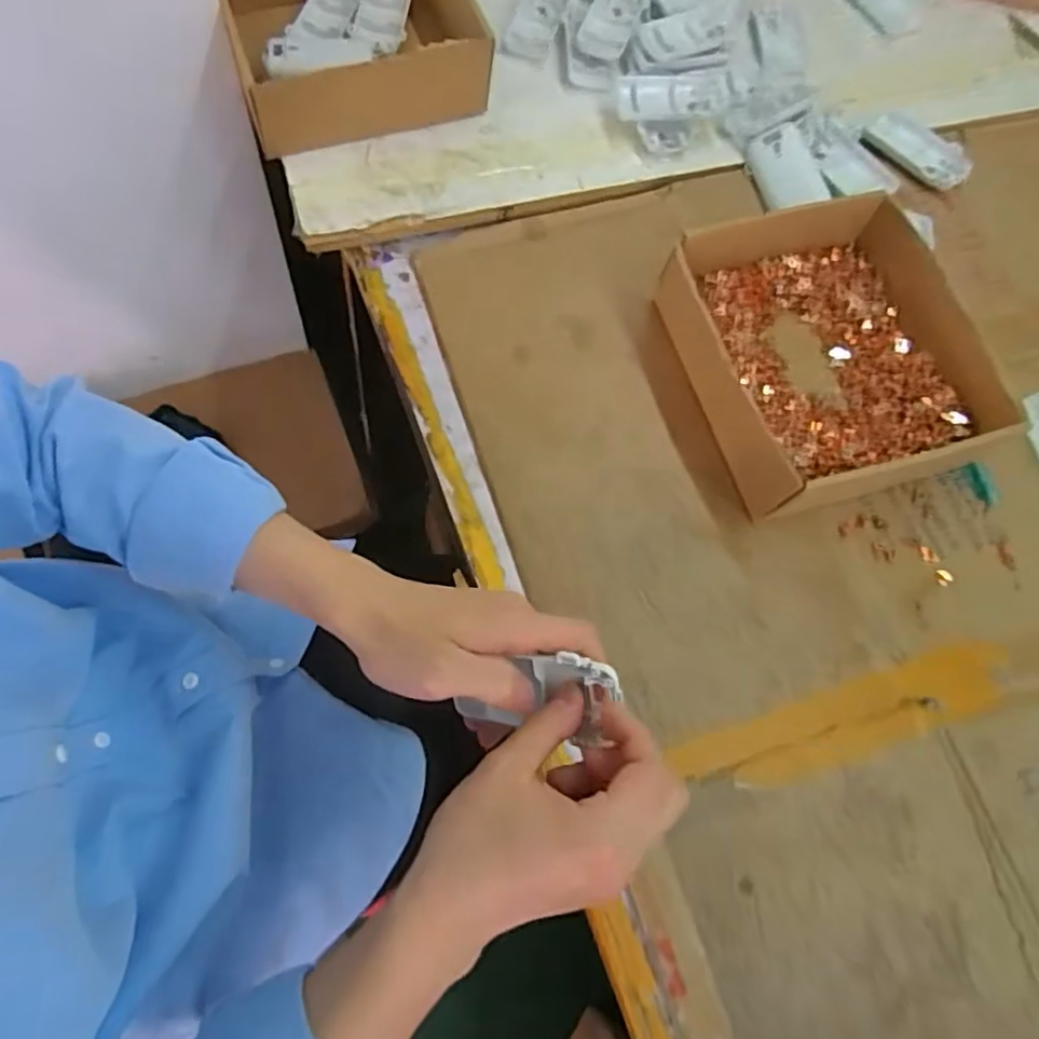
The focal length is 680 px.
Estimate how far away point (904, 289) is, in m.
0.48
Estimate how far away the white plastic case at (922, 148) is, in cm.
62.5
